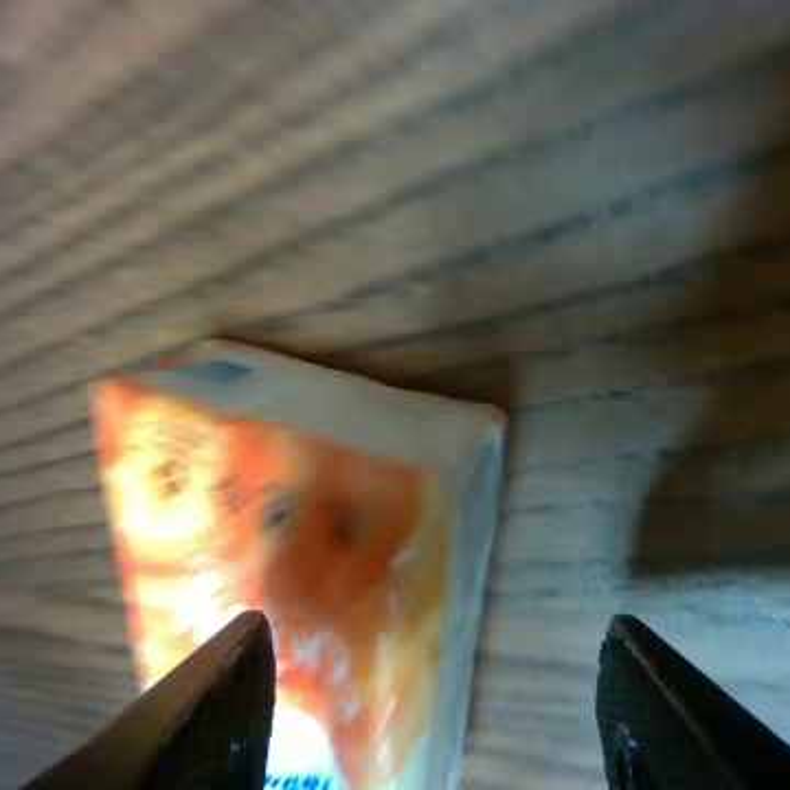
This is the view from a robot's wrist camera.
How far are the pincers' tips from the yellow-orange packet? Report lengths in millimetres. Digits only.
29

